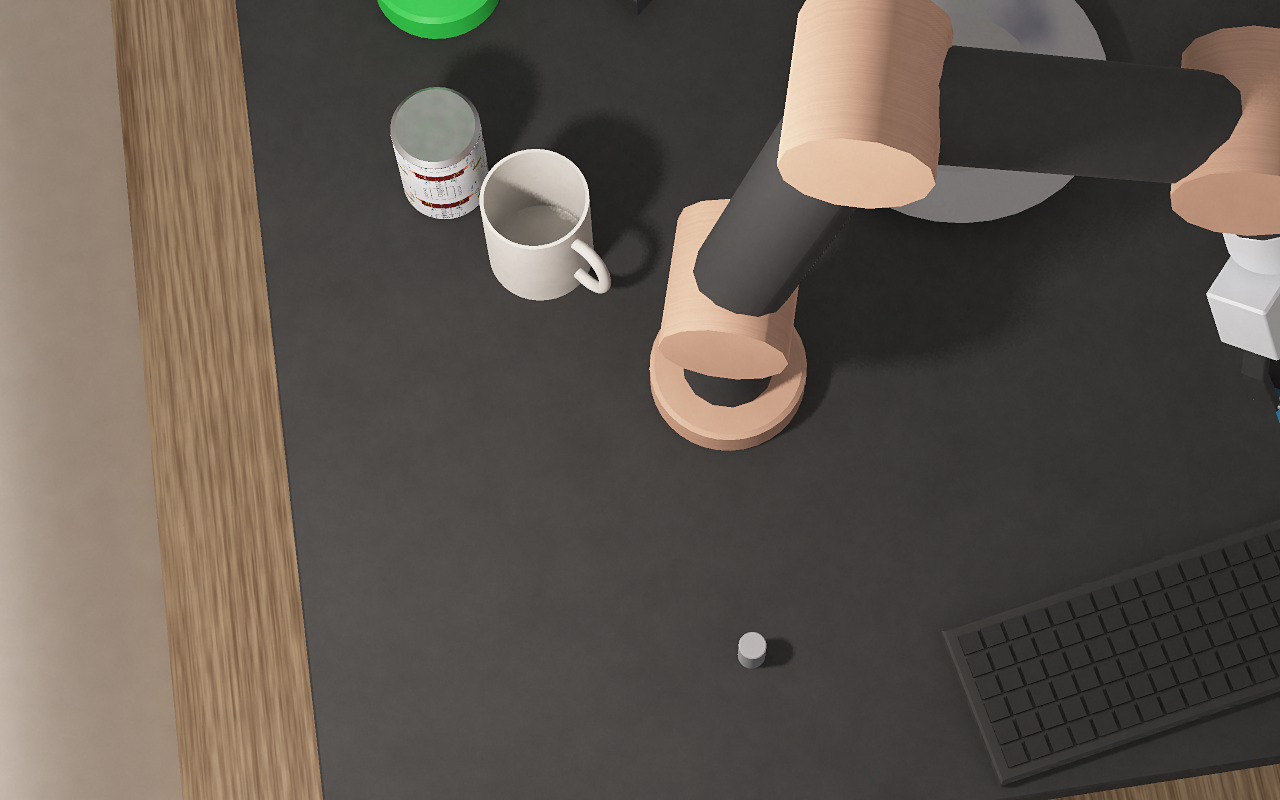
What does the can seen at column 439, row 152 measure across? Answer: I'd estimate 0.07 metres.
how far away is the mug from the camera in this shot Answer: 2.12 metres.
